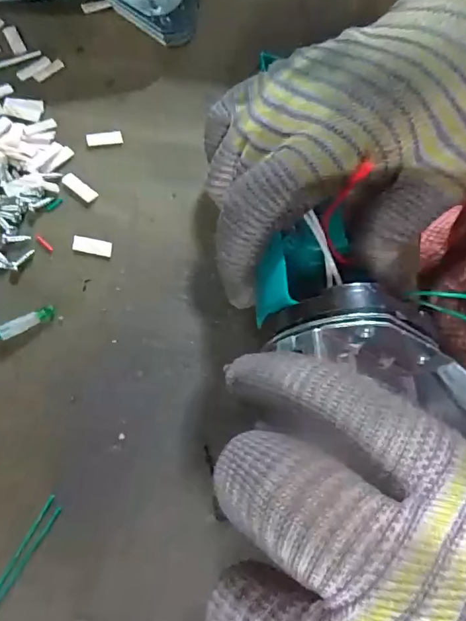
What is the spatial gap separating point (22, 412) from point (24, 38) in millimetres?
217

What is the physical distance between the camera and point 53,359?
0.202m

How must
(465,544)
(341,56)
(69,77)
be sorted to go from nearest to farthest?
1. (465,544)
2. (341,56)
3. (69,77)

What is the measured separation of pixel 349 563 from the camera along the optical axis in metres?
0.082

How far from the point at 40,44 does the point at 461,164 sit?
0.238m

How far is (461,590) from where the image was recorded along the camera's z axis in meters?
0.083

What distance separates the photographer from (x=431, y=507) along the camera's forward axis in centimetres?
9.3

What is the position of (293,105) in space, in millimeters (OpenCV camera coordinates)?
(22, -76, 161)

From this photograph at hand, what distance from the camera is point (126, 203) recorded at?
0.738ft

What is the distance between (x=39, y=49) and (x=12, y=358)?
0.182m

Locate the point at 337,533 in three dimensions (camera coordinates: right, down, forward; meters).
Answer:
(0.018, 0.038, 0.084)

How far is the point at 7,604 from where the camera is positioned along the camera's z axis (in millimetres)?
176

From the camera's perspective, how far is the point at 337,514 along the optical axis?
85 mm

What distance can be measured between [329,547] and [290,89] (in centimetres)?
14.8

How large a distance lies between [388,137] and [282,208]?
41mm

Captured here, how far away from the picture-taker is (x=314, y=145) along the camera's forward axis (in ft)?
0.486

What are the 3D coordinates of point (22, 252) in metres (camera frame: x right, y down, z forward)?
(-0.105, -0.029, 0.211)

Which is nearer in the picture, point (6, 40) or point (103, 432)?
point (103, 432)

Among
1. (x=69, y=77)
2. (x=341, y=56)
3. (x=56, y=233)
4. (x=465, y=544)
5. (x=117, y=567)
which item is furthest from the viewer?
(x=69, y=77)

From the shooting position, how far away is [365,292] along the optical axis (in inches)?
5.51

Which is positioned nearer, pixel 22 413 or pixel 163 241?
pixel 22 413

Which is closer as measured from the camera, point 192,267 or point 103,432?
point 103,432

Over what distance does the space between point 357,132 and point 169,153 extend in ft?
0.393
